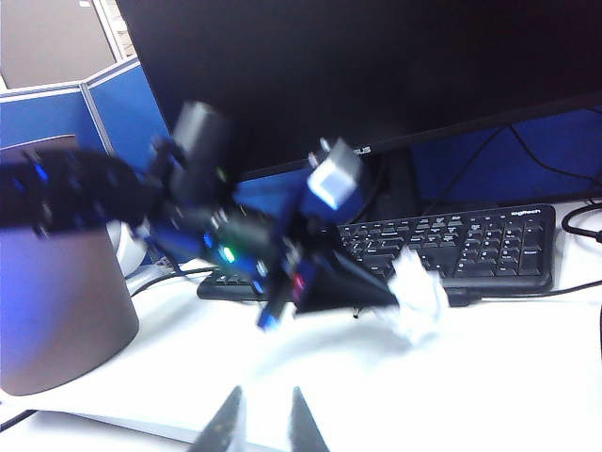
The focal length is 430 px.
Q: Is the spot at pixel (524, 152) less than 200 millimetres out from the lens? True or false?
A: False.
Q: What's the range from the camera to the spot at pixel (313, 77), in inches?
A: 20.3 inches.
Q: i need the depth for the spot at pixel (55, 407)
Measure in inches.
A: 17.6 inches.
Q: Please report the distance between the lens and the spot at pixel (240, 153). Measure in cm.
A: 33.8 centimetres.
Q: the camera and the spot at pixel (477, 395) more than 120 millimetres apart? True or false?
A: True.
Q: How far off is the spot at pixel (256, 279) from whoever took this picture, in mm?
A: 325 millimetres.
